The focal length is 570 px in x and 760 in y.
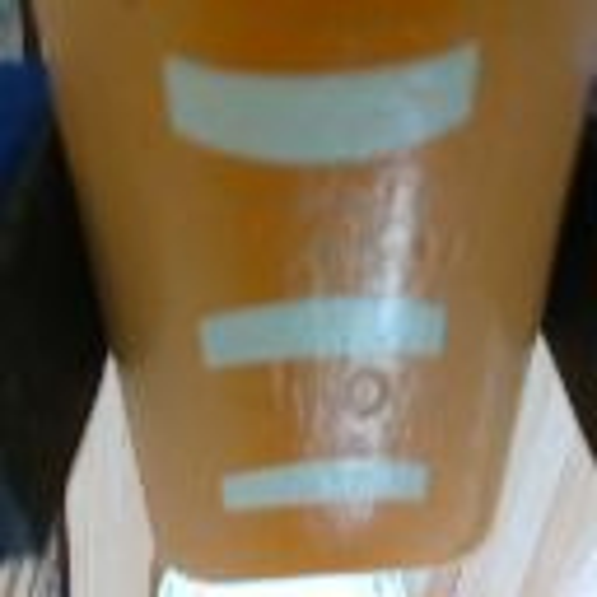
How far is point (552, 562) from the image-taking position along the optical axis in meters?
0.456

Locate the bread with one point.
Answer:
(314, 258)
